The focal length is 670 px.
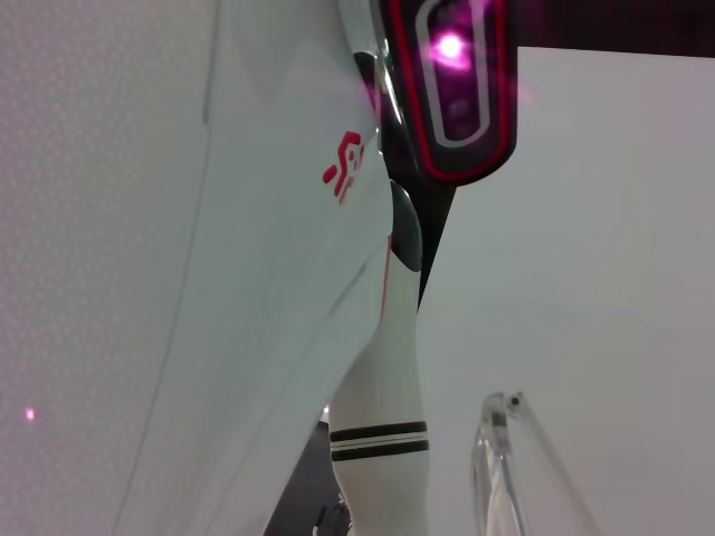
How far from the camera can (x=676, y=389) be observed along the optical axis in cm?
78.3

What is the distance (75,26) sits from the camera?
0.507ft

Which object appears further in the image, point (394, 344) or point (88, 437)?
point (394, 344)

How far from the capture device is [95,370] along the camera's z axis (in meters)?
0.18

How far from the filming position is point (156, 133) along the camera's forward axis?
178 mm

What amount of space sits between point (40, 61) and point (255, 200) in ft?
0.27

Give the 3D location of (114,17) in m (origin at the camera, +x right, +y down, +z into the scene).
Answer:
(-0.059, -0.060, 0.162)

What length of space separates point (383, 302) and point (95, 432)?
0.24 m

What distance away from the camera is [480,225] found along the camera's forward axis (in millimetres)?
925

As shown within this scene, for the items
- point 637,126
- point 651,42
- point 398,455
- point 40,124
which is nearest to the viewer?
point 40,124

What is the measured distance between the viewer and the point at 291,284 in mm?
258

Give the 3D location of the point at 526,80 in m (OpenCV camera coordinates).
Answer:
(0.240, -0.282, 1.014)

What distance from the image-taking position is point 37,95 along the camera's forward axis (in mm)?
151

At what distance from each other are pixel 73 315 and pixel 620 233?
819 millimetres

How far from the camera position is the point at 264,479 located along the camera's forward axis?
29.5cm

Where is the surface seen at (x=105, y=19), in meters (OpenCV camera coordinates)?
(-0.061, -0.059, 0.160)

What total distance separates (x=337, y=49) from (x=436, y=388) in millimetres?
639

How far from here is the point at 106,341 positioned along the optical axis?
6.98 inches

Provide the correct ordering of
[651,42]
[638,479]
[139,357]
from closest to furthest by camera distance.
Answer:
[139,357], [638,479], [651,42]

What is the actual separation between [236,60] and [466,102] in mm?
124

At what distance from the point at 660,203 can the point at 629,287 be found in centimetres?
12.8

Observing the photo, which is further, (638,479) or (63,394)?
(638,479)

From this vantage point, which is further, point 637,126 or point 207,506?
point 637,126
